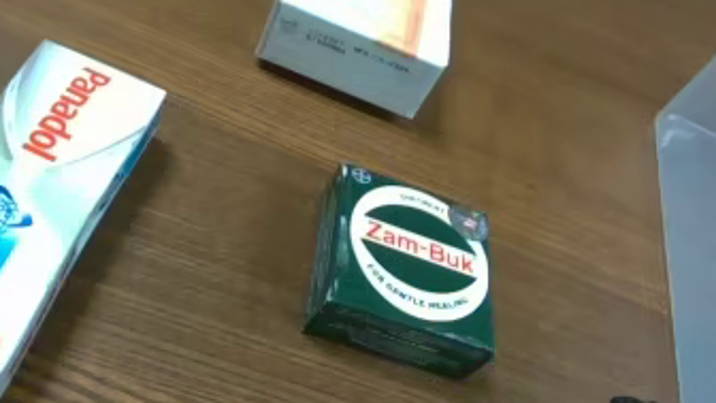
For the green Zam-Buk box, the width is 6.3 cm.
